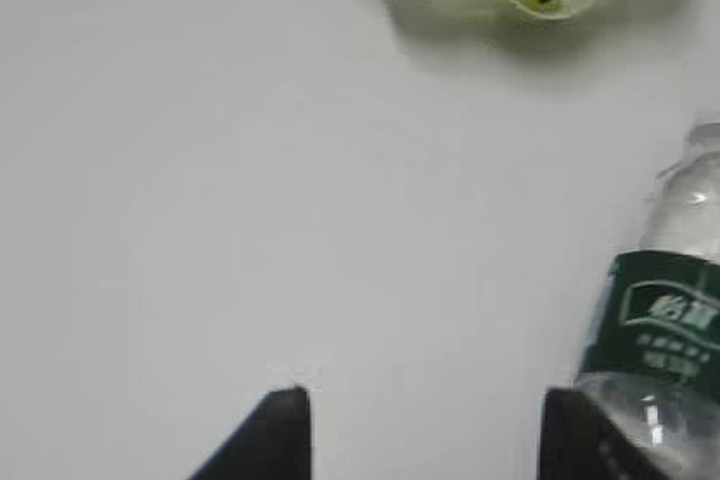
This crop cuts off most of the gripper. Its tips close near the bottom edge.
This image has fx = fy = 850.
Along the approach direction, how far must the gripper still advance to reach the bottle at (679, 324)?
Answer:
18.0 centimetres
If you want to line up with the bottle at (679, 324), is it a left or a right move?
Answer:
right
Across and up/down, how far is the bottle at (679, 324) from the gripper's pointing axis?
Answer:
right by 9.7 centimetres and down by 7.2 centimetres
